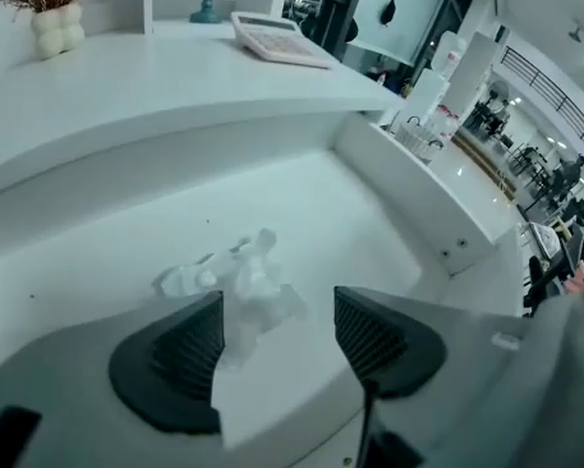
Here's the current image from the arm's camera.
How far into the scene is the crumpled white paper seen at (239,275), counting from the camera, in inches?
6.8 inches
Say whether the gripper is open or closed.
Open
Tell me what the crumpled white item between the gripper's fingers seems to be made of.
Thin paper or tissue, or possibly thin plastic
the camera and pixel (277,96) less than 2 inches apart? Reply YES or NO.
NO
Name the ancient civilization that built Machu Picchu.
The Inca civilization built Machu Picchu.
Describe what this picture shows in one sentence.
A gripper with two dark ridged fingers hovers over a white desk surface with a crumpled white item on it, with a raised shelf behind and a large indoor space at the right.
